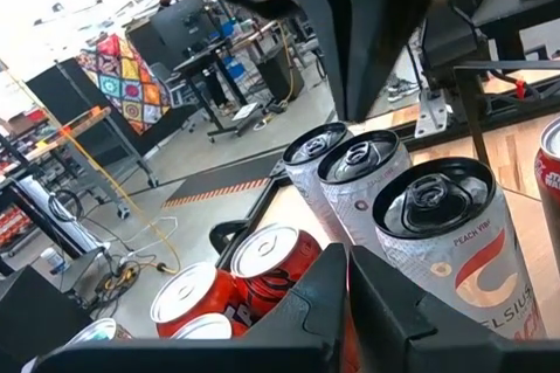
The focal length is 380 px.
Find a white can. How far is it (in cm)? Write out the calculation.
Pixel: (370, 159)
Endpoints: (346, 231), (374, 131)
Size in pixels = sqrt((374 - 346)^2 + (231 - 131)^2) = 104 px
Physical size ≈ 6.7 cm
Depth = focal length * physical size / size in pixels = 380 * 6.7 / 104 = 24.5 cm
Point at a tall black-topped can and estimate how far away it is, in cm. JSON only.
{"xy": [442, 218], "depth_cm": 15.3}
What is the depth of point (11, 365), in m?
1.84
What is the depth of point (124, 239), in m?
3.41
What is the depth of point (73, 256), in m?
3.21
